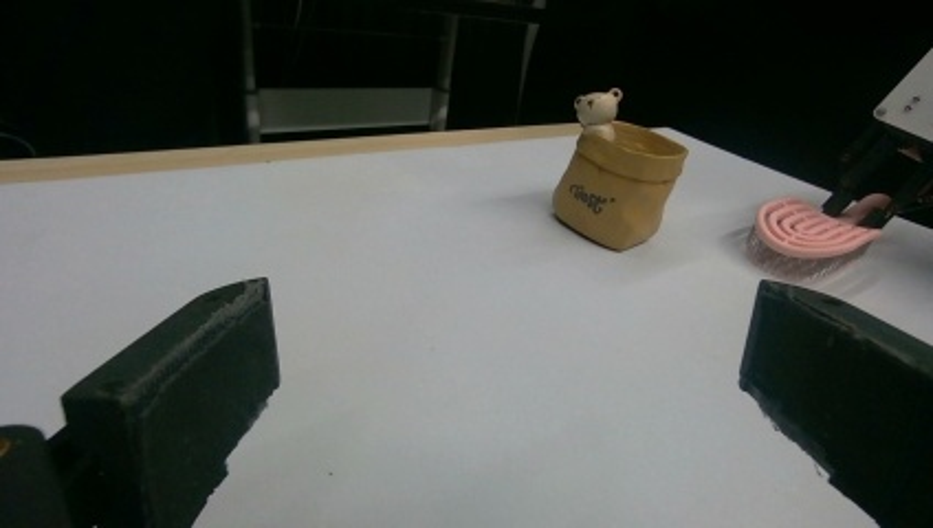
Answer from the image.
What's the camera depth reading for the tan pouch-shaped holder? Reply in plain English.
Its depth is about 0.338 m.
Before I do anything, I need to know how wide the tan pouch-shaped holder is. Reply in plain English.
About 0.073 m, judging by the image.
